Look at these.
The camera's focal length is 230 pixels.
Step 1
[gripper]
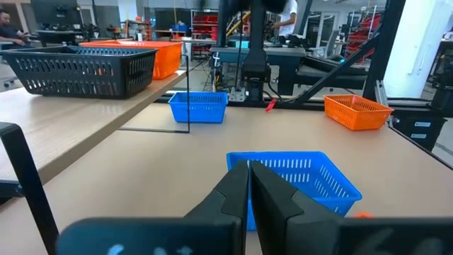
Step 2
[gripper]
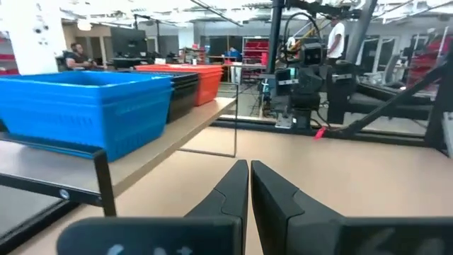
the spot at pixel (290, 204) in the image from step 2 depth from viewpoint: 6.4 cm
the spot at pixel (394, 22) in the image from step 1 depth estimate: 64.7 cm
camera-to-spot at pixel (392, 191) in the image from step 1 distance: 36.7 cm
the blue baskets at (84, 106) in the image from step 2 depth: 20.0 cm
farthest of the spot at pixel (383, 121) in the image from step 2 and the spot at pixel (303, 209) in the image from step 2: the spot at pixel (383, 121) in the image from step 2
